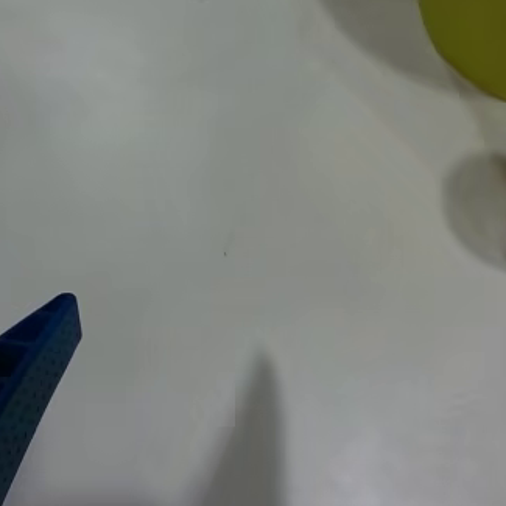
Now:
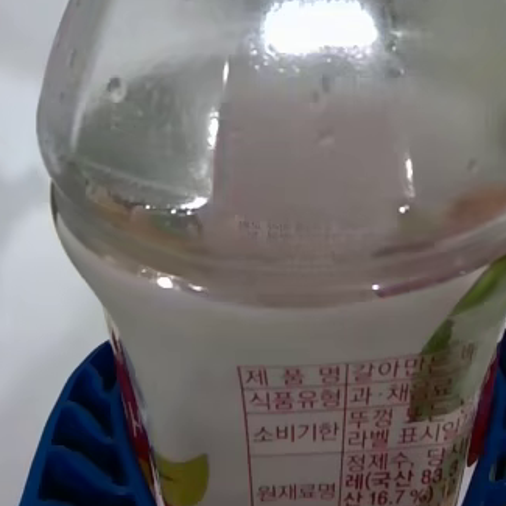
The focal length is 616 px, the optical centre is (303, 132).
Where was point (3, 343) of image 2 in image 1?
out of view
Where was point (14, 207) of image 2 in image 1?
out of view
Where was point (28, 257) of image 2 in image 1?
out of view
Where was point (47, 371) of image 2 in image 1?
out of view
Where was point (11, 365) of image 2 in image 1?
out of view
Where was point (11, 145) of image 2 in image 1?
out of view
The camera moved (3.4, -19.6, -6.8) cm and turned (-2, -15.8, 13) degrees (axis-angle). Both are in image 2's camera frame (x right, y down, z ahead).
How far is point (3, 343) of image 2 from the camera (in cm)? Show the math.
Match in image 1: out of view, so can't triangulate
Depth ≈ 47.1 cm
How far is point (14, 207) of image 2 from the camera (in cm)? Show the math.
Match in image 1: out of view, so can't triangulate
Depth ≈ 52.9 cm
